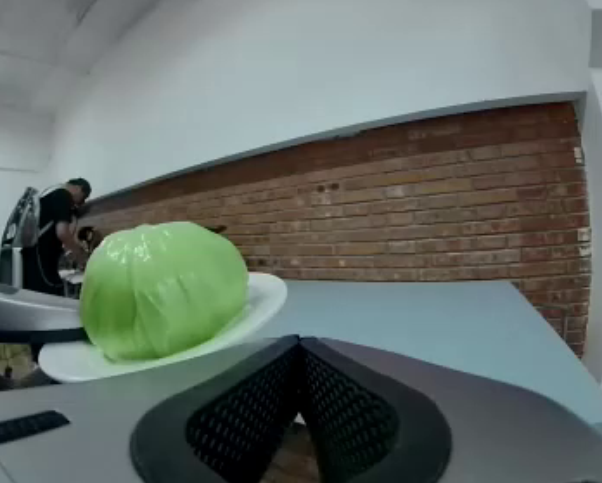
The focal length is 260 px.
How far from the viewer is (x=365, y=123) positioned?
3.072 feet

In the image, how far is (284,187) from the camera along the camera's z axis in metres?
1.271

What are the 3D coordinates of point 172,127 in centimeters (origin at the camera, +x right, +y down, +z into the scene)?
(-82.4, -70.7, 145.3)

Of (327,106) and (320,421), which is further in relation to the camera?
(327,106)

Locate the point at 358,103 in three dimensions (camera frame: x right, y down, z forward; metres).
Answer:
(0.230, -0.538, 0.919)

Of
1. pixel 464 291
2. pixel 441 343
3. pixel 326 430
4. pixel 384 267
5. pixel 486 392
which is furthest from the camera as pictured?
pixel 384 267

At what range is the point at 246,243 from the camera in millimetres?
1419

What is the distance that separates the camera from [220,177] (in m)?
1.463

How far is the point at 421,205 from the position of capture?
0.985m

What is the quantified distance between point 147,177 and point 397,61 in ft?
5.437

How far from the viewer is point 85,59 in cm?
198.9

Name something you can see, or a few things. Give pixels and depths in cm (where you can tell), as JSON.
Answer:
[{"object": "cabbage", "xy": [165, 288]}, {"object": "brick wall", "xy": [438, 196], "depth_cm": 94.8}]

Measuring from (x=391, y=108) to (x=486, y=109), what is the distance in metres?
0.391

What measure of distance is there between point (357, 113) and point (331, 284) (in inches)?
28.58

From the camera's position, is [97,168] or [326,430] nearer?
[326,430]

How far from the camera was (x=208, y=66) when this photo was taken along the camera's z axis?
1.268 m

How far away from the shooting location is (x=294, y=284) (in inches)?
47.00

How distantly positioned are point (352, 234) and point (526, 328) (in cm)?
74.5
